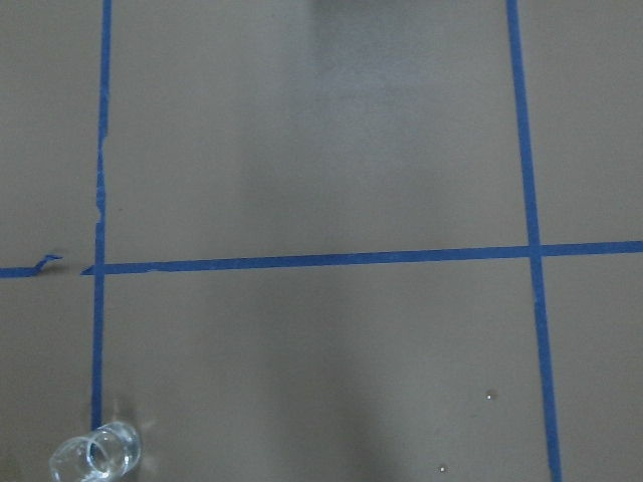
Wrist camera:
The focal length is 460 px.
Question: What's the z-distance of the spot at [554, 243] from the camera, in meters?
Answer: 0.403 m

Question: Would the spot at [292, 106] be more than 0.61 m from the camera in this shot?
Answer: no

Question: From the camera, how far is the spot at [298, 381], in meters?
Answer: 0.413 m

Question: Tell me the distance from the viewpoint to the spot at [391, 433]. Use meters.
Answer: 0.400 m

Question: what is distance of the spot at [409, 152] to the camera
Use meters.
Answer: 0.425 m

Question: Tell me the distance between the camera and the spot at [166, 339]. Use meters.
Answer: 0.430 m

